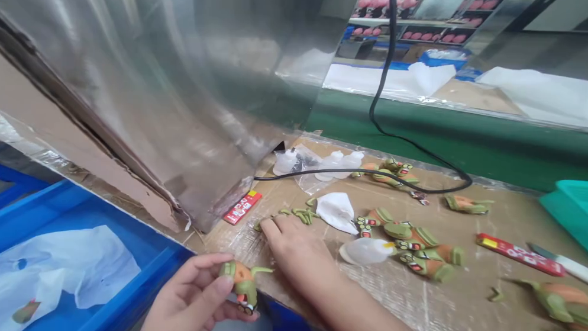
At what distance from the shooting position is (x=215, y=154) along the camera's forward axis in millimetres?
383

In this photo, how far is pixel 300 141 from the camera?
19.51 inches

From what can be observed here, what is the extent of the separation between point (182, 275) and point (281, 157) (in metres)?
0.274

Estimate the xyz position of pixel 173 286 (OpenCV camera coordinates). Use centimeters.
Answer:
(-11.3, 15.4, 15.7)

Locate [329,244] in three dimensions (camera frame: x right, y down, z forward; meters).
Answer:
(0.051, 0.164, 0.323)

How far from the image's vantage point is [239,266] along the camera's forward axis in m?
0.180

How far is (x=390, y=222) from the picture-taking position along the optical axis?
0.354 meters

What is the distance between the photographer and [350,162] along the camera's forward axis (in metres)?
0.385

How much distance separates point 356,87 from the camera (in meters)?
0.789

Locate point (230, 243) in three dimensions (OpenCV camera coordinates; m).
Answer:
(-0.099, 0.162, 0.279)

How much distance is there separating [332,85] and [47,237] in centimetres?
111.4

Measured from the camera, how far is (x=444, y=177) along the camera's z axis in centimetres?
49.6

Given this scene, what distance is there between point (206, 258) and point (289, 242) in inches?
3.93

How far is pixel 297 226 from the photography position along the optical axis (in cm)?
26.2

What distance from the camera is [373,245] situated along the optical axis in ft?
0.841

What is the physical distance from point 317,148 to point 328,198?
17.8 cm
